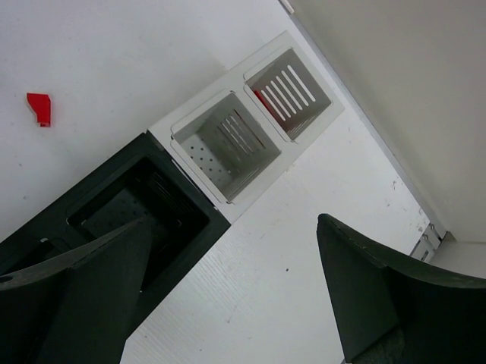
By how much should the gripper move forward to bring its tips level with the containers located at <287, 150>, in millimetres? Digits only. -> 132
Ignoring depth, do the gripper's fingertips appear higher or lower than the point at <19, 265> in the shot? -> higher
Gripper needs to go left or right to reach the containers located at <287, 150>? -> right
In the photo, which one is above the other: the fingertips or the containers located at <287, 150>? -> the containers located at <287, 150>
